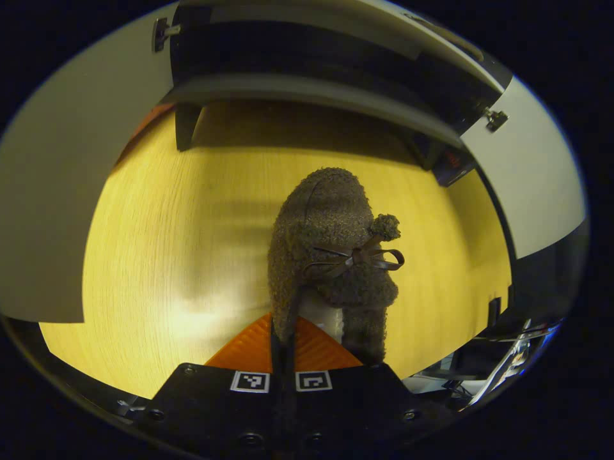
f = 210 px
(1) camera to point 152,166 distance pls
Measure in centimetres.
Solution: Its depth is about 23.3 centimetres.
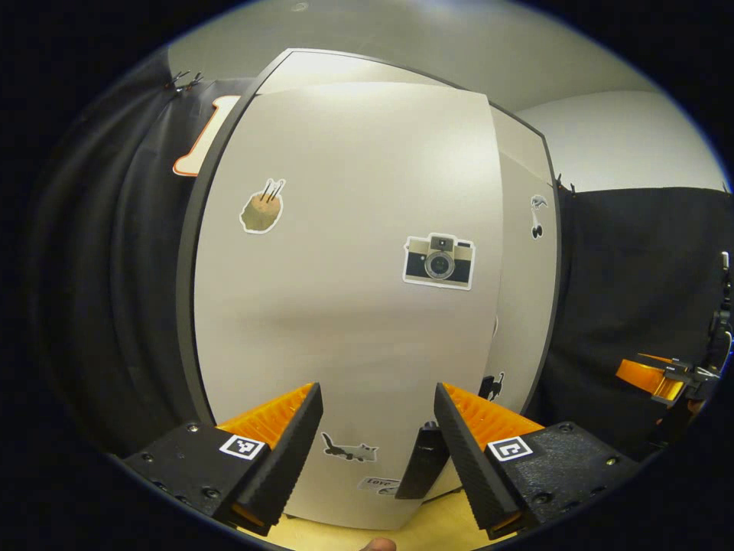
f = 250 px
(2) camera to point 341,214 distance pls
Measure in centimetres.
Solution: Its depth is about 20.2 centimetres.
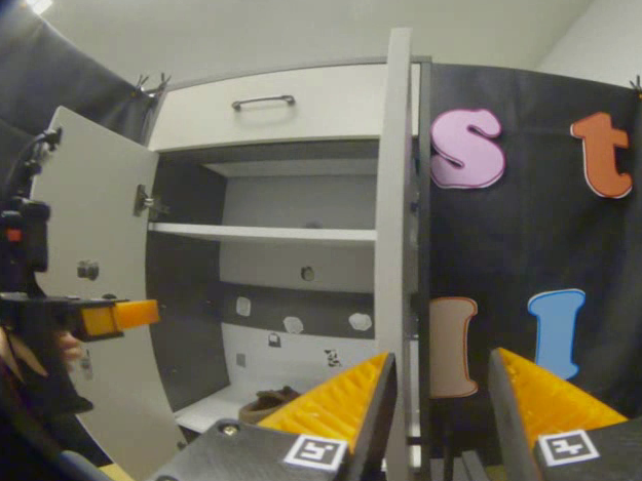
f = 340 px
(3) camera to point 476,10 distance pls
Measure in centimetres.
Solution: Its depth is about 133.9 centimetres.
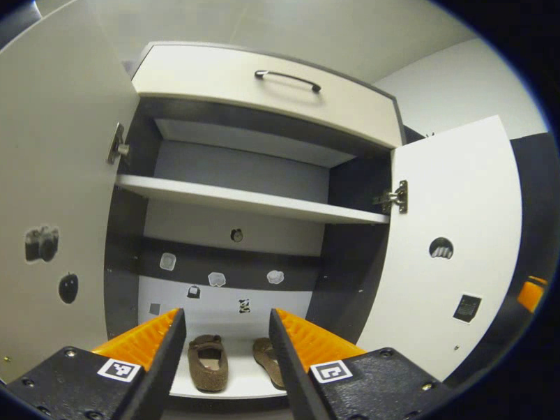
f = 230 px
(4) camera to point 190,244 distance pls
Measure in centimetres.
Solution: Its depth is about 51.8 centimetres.
